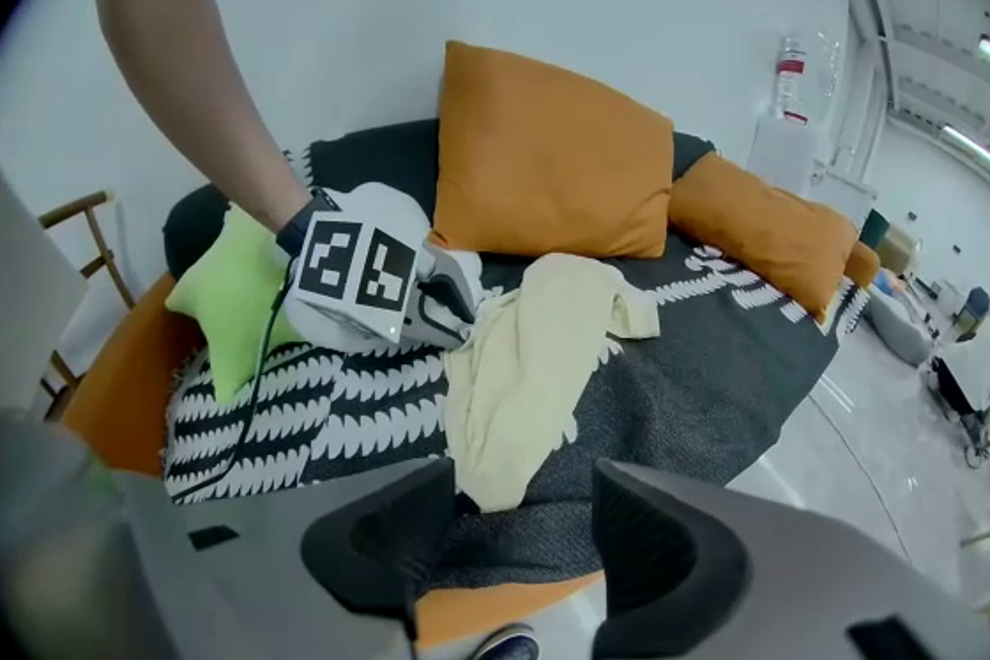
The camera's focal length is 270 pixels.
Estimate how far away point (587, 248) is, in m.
0.529
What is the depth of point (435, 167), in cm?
47.8
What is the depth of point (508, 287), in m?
0.476
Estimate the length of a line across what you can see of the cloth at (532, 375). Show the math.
True size ≈ 16.5 cm
Edge pixels: (476, 329), (574, 409)
Size in the image = √((574 - 476)² + (409 - 329)²) = 127 px
